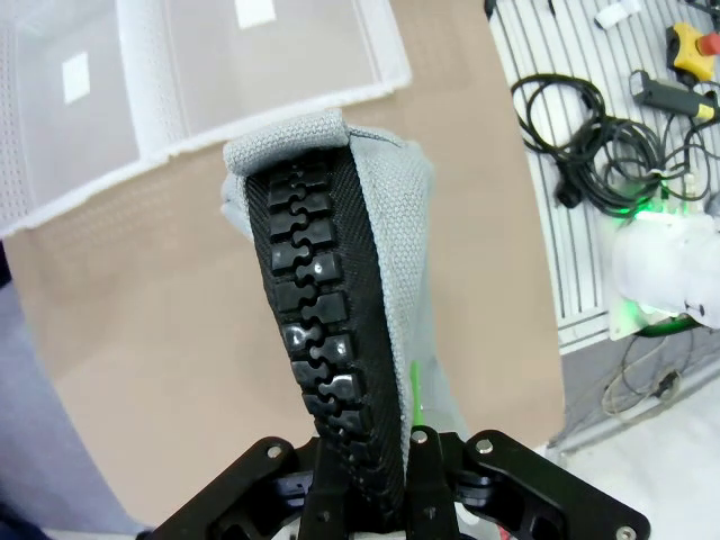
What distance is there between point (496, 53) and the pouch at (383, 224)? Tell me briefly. Best guess: 14.2 inches.
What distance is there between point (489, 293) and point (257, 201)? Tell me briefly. Best guess: 13.9 inches.
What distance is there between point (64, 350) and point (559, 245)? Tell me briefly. Best guess: 26.0 inches.
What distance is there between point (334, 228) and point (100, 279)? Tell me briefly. Best guess: 15.9 inches.
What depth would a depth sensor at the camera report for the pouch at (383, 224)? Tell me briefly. About 3.4 inches.
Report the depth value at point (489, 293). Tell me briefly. Estimated at 15.7 inches.
